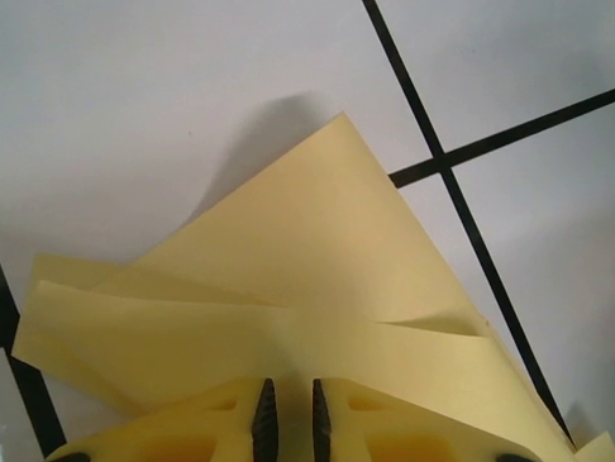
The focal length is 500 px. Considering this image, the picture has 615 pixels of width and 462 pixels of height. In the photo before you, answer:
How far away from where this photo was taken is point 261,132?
4.24 inches

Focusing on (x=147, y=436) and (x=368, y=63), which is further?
(x=368, y=63)

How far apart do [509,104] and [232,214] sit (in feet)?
0.284

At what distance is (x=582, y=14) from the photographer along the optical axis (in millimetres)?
159

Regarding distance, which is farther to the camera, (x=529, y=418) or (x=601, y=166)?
(x=601, y=166)

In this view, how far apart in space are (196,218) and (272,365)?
32 millimetres

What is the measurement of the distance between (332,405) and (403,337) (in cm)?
3.0

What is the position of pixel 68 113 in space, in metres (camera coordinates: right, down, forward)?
(-0.046, -0.023, 0.093)

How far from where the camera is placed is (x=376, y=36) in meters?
0.125

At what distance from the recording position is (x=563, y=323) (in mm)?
130

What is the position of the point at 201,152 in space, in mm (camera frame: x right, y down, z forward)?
(-22, -16, 102)

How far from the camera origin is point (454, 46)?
0.442ft

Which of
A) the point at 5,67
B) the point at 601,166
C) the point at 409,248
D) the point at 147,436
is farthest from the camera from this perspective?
the point at 601,166

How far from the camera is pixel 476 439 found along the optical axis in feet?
0.228

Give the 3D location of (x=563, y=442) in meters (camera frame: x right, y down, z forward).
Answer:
(0.056, 0.047, 0.113)

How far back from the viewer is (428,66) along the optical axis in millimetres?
130

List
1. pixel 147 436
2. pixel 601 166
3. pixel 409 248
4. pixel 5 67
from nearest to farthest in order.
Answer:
pixel 147 436
pixel 5 67
pixel 409 248
pixel 601 166

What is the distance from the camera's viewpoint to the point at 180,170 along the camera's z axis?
99mm

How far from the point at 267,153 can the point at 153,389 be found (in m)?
0.053

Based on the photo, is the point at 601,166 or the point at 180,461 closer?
the point at 180,461

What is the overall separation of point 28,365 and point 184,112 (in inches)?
2.18

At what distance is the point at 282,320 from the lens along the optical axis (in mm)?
94
